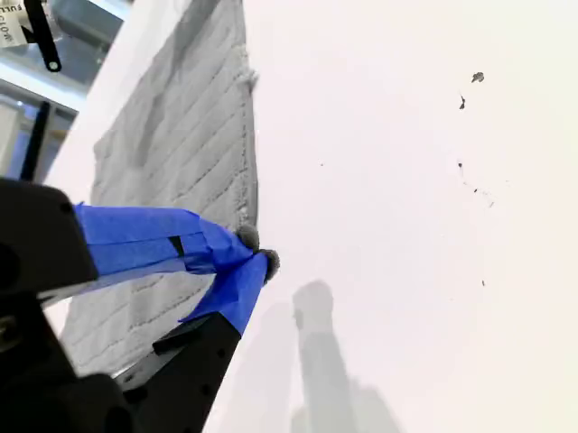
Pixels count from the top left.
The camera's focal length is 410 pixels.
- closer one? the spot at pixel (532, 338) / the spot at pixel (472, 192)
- the spot at pixel (532, 338)
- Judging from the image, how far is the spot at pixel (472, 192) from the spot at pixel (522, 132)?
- 0.021 metres
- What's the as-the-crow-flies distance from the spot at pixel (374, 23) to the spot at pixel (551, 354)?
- 0.143 metres
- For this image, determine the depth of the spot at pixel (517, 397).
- 0.100 metres
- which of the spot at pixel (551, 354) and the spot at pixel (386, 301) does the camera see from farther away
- the spot at pixel (386, 301)
